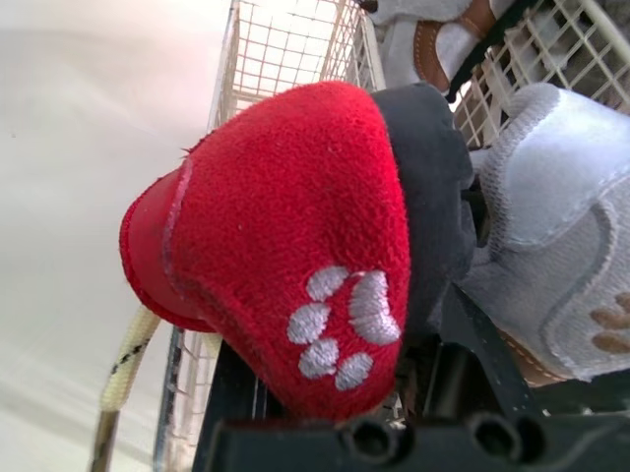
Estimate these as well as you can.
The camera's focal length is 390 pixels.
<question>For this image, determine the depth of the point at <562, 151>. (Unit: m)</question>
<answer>0.071</answer>
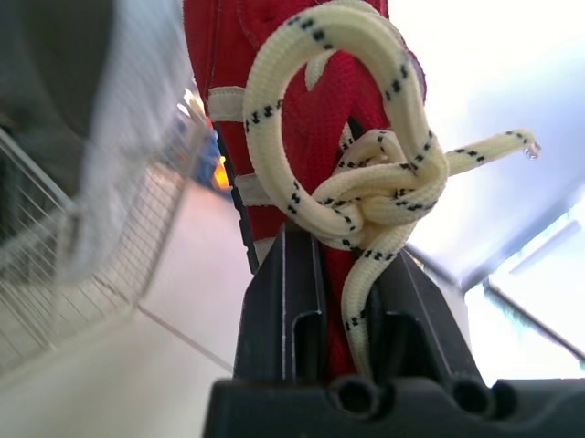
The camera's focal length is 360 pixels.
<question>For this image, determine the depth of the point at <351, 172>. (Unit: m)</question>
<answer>0.063</answer>
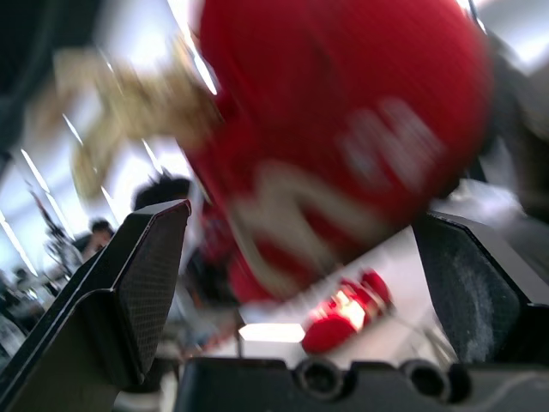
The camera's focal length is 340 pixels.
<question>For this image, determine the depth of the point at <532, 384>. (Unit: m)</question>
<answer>0.045</answer>
